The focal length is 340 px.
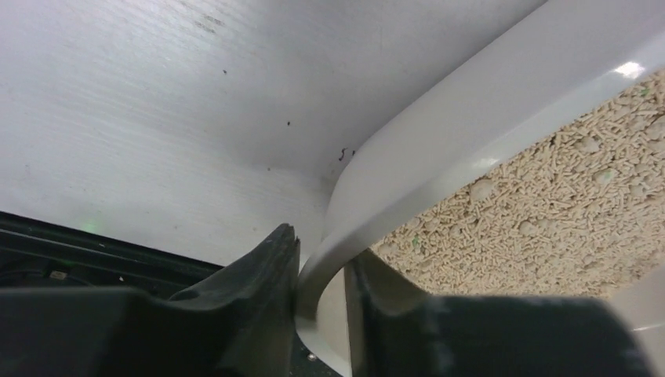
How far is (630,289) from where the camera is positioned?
0.838ft

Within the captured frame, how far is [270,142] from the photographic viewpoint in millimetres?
167

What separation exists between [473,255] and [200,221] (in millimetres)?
167

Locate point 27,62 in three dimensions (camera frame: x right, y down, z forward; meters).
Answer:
(-0.122, -0.052, 0.135)

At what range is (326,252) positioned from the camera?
0.338ft

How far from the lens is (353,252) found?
0.101 m

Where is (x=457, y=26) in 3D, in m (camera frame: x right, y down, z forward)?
(0.053, -0.069, 0.141)

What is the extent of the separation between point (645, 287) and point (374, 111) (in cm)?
25.6

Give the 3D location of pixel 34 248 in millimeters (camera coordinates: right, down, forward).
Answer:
(-169, 32, 191)

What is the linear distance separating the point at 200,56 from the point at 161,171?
0.214ft

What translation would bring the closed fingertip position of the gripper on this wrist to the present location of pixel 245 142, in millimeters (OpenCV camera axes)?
(-36, -41, 17)

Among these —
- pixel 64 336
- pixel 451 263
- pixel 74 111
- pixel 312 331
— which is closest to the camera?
pixel 64 336

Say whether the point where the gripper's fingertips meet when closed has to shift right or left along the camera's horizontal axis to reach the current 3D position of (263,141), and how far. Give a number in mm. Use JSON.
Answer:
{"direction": "left", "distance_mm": 28}

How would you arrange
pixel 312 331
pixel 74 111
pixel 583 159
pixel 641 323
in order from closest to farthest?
pixel 312 331, pixel 74 111, pixel 583 159, pixel 641 323

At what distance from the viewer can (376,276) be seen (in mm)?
89

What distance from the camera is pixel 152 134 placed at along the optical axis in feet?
0.523

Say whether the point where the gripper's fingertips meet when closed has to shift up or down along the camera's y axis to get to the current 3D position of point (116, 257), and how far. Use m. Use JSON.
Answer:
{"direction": "down", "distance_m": 0.022}

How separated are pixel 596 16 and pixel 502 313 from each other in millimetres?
94

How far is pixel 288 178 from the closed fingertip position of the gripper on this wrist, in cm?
4.5

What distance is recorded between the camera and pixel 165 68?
0.141 meters

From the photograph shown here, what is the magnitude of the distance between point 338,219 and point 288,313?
0.136ft

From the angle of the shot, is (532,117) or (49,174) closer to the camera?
(532,117)

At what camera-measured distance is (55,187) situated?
0.567ft

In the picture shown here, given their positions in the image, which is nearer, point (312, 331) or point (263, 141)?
point (312, 331)

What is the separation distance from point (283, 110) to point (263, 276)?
92 millimetres

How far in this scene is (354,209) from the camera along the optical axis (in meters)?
0.106
